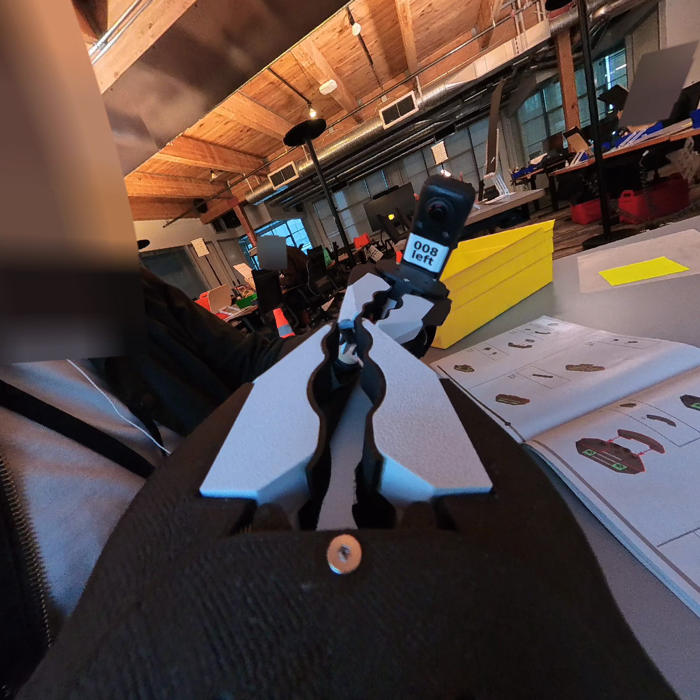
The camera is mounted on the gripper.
* **estimated depth of point column 224, row 519 (m):** 0.06
* **depth at point column 273, row 322 (m):** 2.69
* **measured depth of point column 53, row 374 (m):** 0.27
